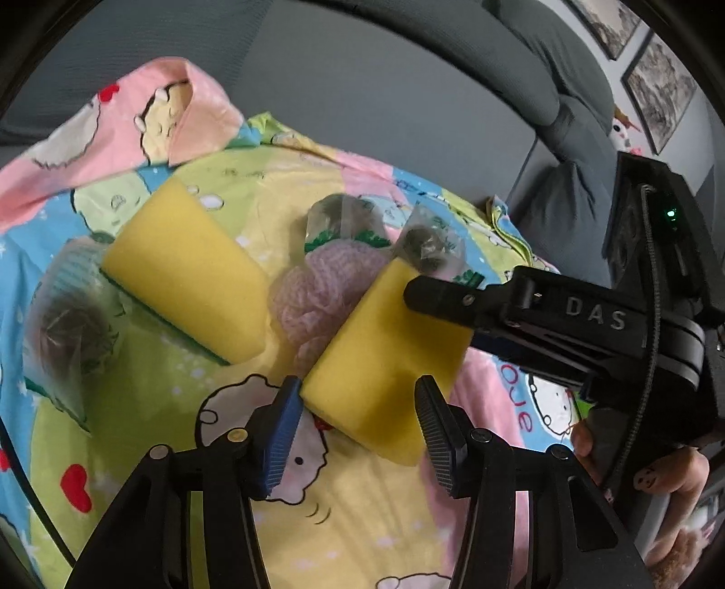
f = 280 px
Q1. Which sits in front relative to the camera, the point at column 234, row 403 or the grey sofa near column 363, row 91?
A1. the point at column 234, row 403

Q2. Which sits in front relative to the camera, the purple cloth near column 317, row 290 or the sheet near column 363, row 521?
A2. the sheet

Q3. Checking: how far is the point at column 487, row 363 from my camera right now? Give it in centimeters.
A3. around 24.0 cm

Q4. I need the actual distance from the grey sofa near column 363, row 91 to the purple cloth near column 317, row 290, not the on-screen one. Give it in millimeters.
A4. around 499 mm

